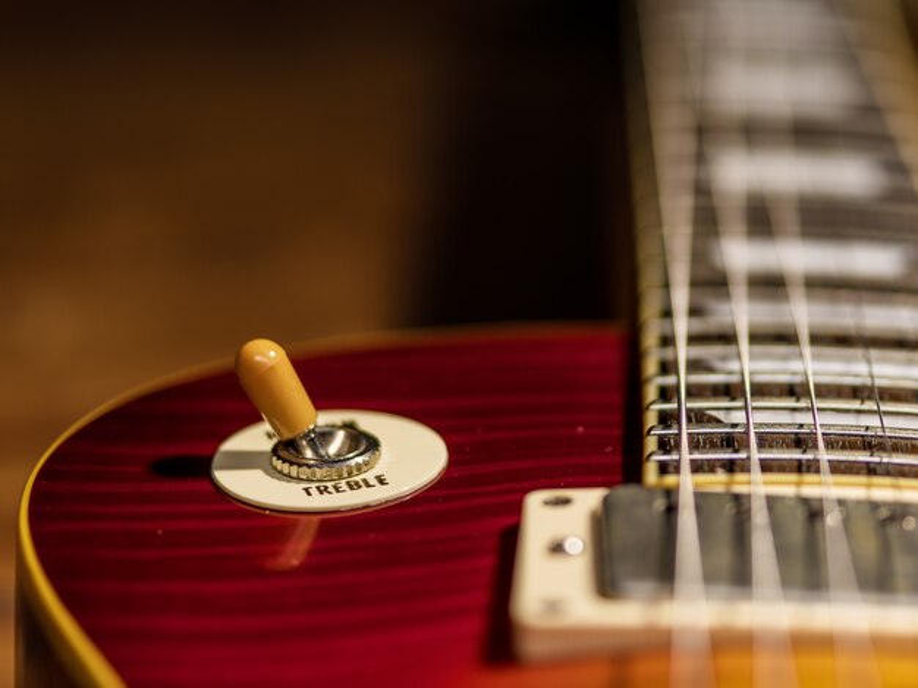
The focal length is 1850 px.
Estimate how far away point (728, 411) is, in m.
0.307
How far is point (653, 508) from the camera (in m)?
0.269
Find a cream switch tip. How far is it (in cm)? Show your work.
Position in the image: (274, 388)
Opposite edges: (247, 342), (301, 432)
Size in pixels = √((301 - 247)² + (432 - 342)²) = 105 px
Physical size ≈ 1.6 cm
Distance from the camera = focal length × physical size / size in pixels = 1850 × 1.6 / 105 = 28.2 cm
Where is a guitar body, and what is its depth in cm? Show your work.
Position in the image: (314, 575)
Opposite edges: (19, 610), (622, 430)
Size in pixels = √((622 - 19)² + (610 - 430)²) = 629 px
Physical size ≈ 9.5 cm
Distance from the camera = focal length × physical size / size in pixels = 1850 × 9.5 / 629 = 27.9 cm
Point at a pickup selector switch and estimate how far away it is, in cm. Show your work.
Position in the image: (301, 420)
Opposite edges: (239, 349), (349, 477)
Size in pixels = √((349 - 239)² + (477 - 349)²) = 169 px
Physical size ≈ 2.7 cm
Distance from the camera = focal length × physical size / size in pixels = 1850 × 2.7 / 169 = 29.6 cm
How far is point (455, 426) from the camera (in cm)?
31.9
